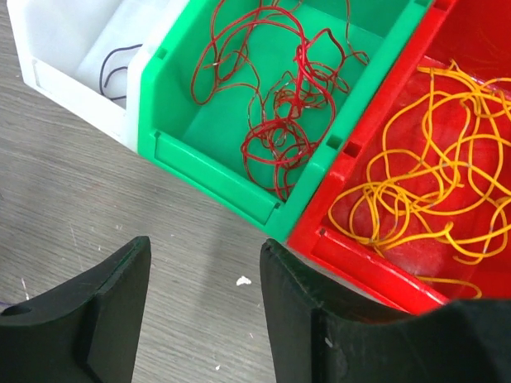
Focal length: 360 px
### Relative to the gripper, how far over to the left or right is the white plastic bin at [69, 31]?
Should be 0.108 m left.

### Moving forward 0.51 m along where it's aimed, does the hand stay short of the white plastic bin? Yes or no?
no

